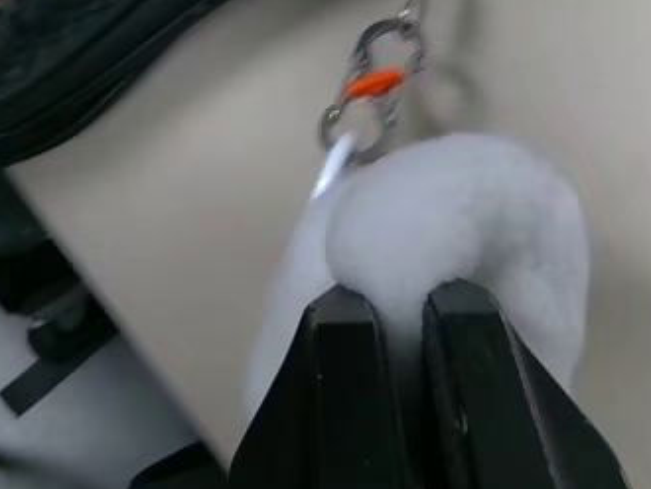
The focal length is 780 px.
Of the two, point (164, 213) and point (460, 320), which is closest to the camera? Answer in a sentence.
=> I'd say point (460, 320).
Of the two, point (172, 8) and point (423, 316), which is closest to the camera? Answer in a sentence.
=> I'd say point (423, 316).
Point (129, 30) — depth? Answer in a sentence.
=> It's roughly 154 mm from the lens.
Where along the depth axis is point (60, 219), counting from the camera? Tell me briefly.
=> About 165 mm.
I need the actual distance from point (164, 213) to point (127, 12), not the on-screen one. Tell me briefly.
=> About 41 mm apart.
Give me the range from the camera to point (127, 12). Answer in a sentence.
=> It's about 153 mm away.
